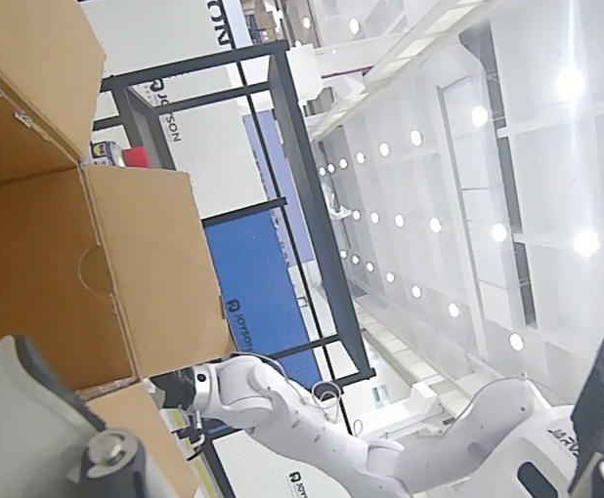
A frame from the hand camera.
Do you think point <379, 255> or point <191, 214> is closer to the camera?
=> point <191, 214>
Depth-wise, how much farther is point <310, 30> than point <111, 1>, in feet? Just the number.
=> 15.2
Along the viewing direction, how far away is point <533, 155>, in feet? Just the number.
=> 14.7
